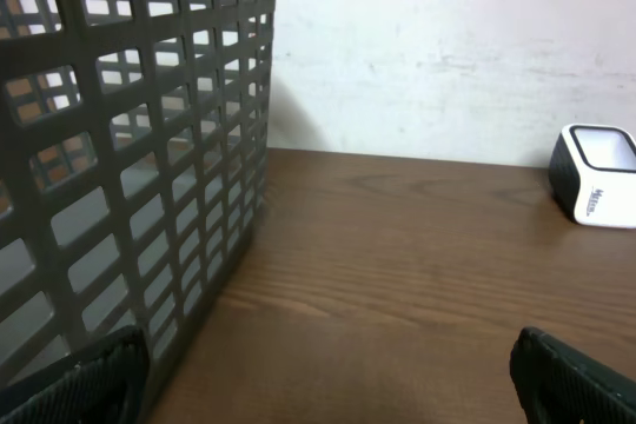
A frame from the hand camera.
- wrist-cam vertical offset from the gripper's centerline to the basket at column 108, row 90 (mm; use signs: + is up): 51
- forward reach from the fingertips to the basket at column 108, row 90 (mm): 82
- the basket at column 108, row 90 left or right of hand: left
